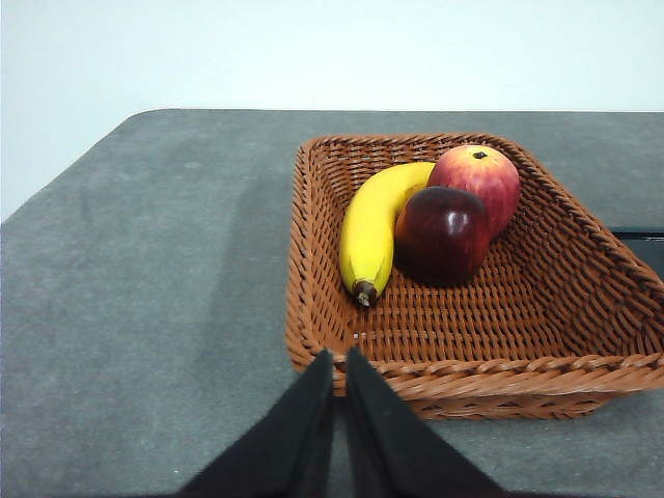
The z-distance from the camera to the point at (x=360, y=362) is 11 cm.
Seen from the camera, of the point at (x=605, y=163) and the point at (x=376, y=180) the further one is the point at (x=605, y=163).
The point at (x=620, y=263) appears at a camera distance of 26 cm.
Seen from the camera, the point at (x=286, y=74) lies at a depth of 69 cm.
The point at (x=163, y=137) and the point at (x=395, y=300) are 43 cm apart.
